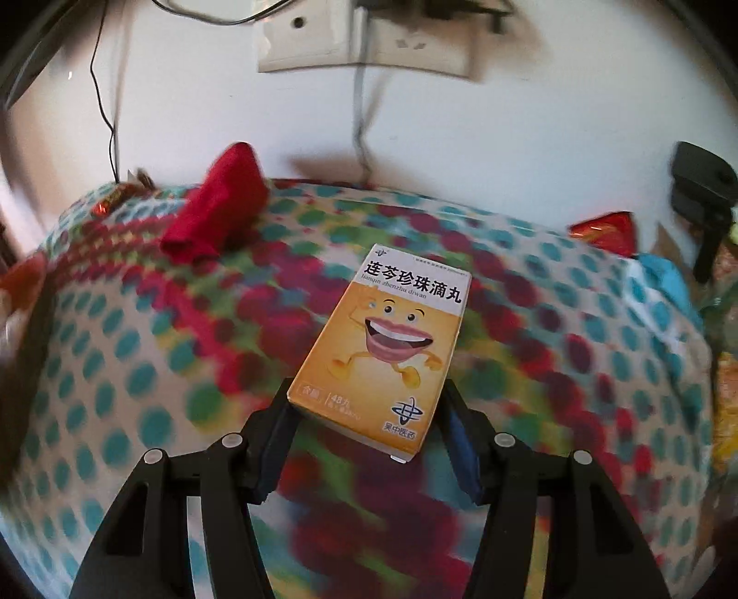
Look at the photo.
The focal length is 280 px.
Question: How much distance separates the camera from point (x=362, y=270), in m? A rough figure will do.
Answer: 0.13

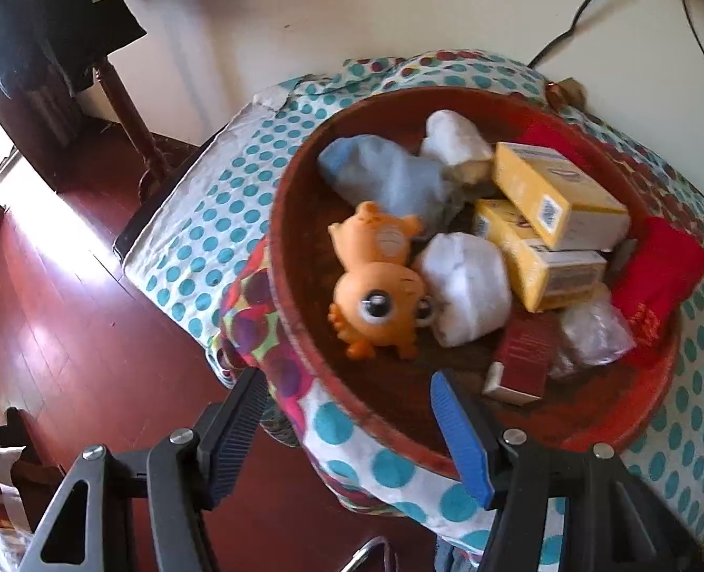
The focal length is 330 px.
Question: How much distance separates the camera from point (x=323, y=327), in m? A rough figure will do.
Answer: 0.18

